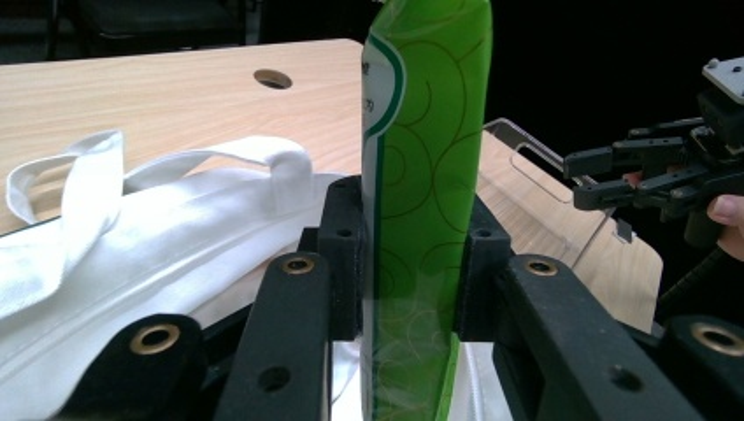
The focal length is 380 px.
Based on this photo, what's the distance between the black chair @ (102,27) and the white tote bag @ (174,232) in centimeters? 89.5 cm
